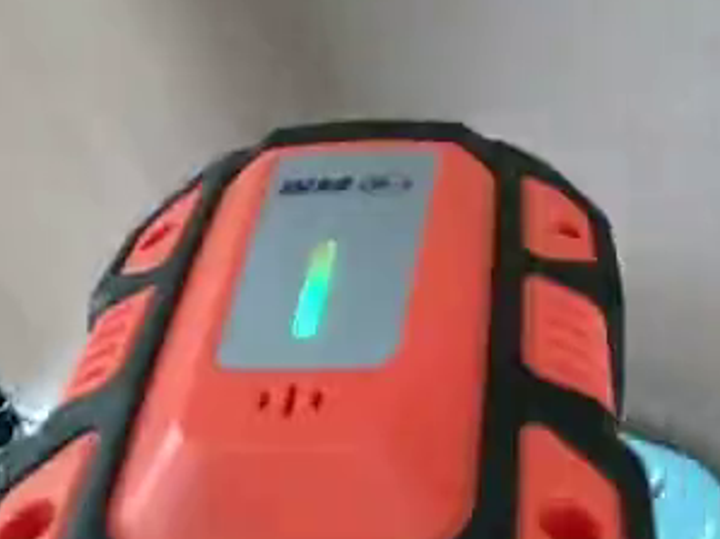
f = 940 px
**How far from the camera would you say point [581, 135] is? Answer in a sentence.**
Point [581, 135] has a depth from the camera of 414 mm.

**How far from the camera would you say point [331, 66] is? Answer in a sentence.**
Point [331, 66] has a depth from the camera of 514 mm.

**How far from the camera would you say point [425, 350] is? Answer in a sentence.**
Point [425, 350] has a depth from the camera of 89 mm.

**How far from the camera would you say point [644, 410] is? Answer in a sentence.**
Point [644, 410] has a depth from the camera of 484 mm.

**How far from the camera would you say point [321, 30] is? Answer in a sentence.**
Point [321, 30] has a depth from the camera of 504 mm.

